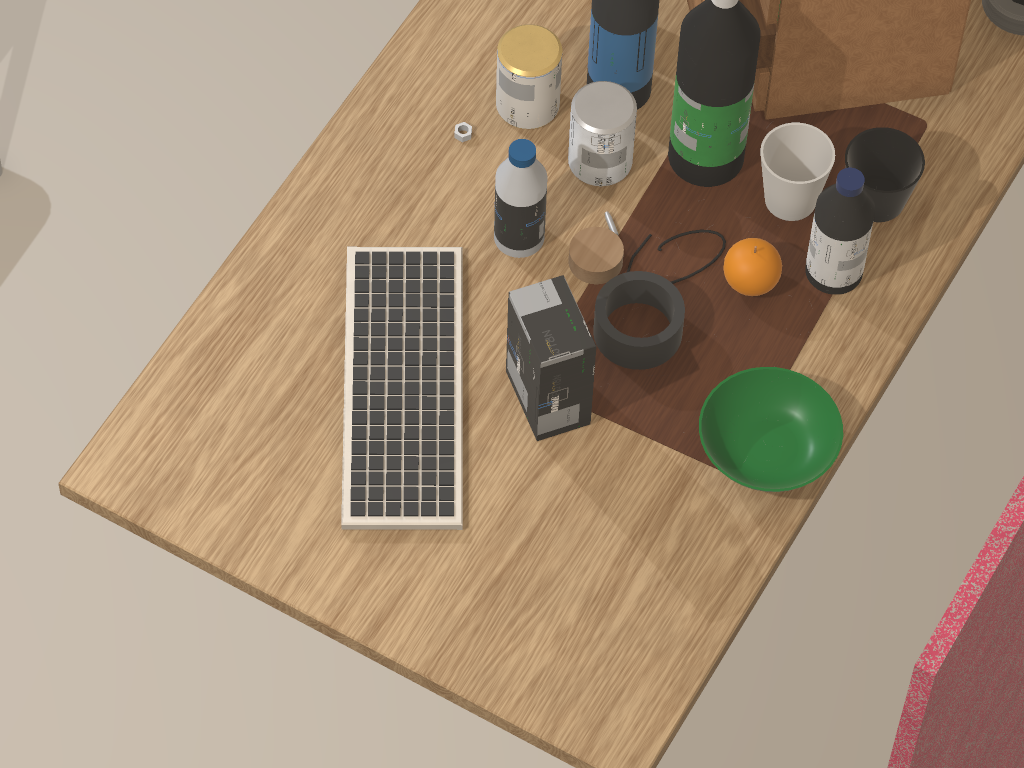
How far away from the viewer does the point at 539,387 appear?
3.63 meters

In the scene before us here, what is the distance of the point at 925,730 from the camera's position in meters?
3.11

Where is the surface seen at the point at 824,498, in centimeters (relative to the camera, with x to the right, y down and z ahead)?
(43.6, 16.0, 475.6)

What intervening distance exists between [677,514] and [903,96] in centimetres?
62.0

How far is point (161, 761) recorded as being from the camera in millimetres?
4528

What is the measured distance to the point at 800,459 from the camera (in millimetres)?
3715

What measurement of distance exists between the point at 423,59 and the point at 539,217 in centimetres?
30.7

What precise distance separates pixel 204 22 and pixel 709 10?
163.8 cm

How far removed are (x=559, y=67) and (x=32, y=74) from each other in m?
1.46

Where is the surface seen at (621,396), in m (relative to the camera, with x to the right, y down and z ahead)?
(0.121, 0.014, 3.758)

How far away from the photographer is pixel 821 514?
474.3 centimetres

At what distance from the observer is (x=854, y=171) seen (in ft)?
12.14

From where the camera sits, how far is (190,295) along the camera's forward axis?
4911 mm

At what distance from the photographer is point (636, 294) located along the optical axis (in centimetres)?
380.6

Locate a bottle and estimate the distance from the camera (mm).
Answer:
(520,201), 3756 mm
